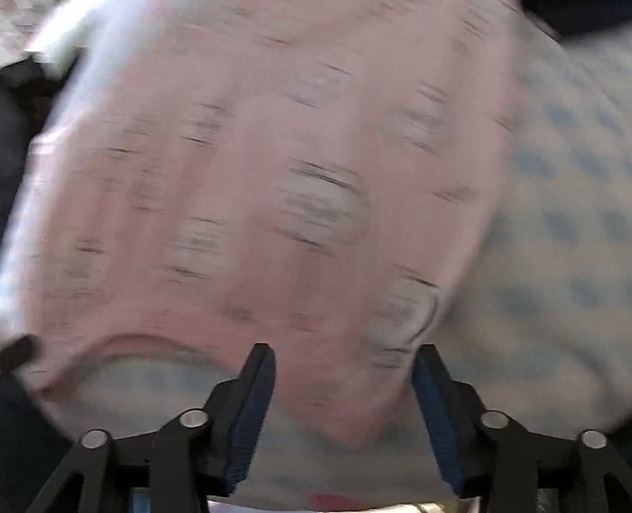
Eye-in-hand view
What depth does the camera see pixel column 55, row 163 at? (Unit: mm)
The distance from the camera to pixel column 55, row 163 is 214 millimeters.
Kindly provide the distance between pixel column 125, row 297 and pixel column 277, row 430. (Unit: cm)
The segment joining pixel column 125, row 297 and pixel column 277, row 430 has a length of 10.9 centimeters.
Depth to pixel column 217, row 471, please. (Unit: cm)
From where the picture was taken, pixel column 217, row 471 is about 5.7 centimeters away.
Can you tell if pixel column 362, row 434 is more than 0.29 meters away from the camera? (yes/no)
No
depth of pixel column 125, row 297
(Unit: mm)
Looking through the camera, pixel column 125, row 297 is about 171 millimeters away.
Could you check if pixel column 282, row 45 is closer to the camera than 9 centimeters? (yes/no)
No
